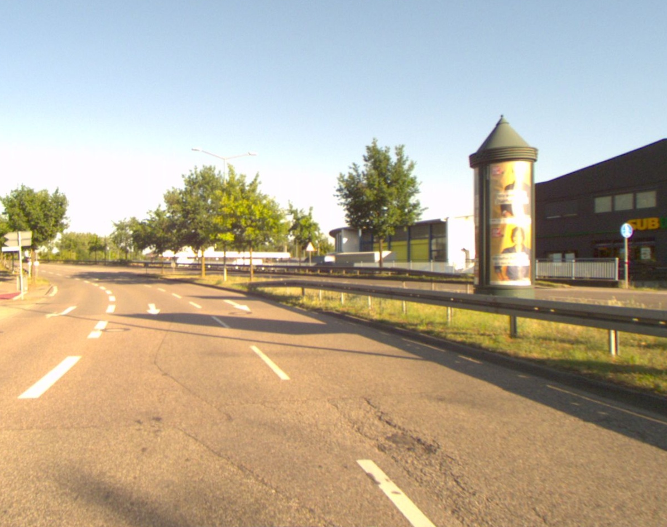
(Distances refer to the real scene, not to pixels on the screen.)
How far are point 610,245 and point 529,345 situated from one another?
3168cm

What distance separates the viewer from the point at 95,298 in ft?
79.5

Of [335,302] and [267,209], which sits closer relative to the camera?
[335,302]

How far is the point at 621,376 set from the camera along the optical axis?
724 cm

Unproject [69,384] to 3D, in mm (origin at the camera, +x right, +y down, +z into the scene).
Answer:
(-3899, 1809, 6775)

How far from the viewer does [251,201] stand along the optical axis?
32.9 metres

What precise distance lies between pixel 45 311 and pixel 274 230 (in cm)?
1781

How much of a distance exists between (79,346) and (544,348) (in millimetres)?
8777

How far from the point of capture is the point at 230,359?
900 centimetres

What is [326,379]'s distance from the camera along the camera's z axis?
756 centimetres

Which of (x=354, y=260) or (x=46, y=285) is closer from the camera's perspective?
(x=46, y=285)

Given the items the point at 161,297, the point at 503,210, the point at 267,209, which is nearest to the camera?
the point at 503,210

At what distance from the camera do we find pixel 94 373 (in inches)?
303

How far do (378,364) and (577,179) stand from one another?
3509 cm

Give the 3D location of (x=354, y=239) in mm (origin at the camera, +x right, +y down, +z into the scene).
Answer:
(1666, -2967, 65891)

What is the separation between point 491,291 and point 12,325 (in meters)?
13.9

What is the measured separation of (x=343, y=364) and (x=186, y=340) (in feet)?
14.3

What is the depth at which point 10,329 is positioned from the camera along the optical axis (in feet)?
41.1

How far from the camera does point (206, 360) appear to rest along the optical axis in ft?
29.2

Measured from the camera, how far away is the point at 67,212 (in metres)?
36.3

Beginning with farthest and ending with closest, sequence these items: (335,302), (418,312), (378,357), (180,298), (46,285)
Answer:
(46,285) > (180,298) > (335,302) > (418,312) > (378,357)

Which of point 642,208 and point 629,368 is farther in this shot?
point 642,208

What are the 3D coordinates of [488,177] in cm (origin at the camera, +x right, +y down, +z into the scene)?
(400, -237, 1586)
